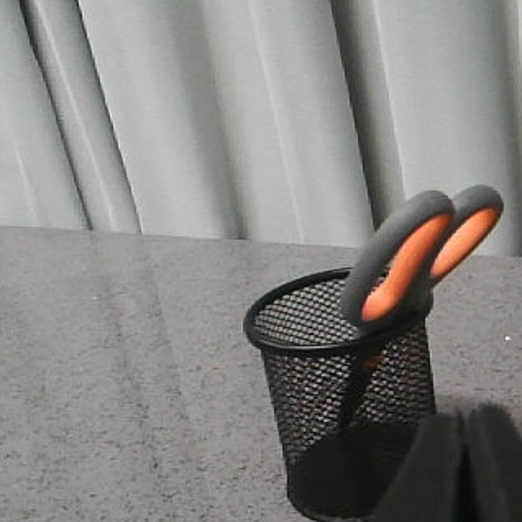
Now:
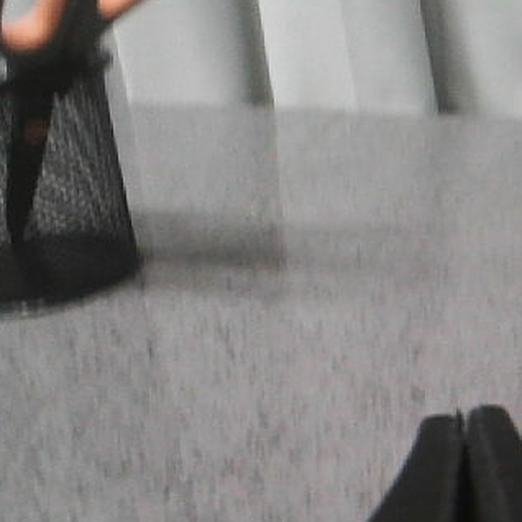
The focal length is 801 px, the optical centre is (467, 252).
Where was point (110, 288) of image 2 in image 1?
hidden
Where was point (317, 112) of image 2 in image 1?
out of view
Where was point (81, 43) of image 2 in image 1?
[415, 299]
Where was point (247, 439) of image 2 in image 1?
out of view
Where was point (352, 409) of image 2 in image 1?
out of view
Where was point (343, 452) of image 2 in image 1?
out of view
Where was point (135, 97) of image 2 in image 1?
hidden
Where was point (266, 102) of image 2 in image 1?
out of view
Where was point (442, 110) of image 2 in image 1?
out of view
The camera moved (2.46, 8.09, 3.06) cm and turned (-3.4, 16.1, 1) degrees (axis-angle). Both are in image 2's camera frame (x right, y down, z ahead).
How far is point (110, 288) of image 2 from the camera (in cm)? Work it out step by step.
Same point in image 1: hidden, so can't triangulate
Depth by eye: about 34.8 cm
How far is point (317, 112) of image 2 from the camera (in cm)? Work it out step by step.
Same point in image 1: out of view, so can't triangulate
Depth by eye: about 60.6 cm
